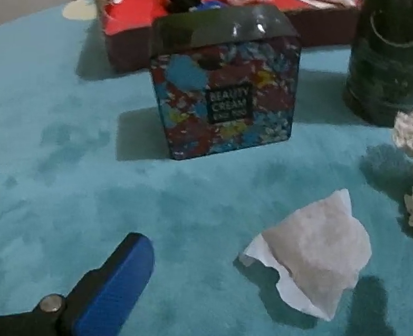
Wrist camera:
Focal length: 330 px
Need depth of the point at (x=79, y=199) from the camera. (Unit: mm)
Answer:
Roughly 165 mm
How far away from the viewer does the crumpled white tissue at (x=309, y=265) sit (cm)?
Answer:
Roughly 11.2 cm
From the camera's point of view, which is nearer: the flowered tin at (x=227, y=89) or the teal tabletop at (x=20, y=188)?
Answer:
The flowered tin
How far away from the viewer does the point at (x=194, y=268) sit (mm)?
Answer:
Roughly 134 mm
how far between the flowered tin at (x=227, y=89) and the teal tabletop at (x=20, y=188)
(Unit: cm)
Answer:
Roughly 13.7 cm
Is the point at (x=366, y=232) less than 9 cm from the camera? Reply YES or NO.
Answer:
NO
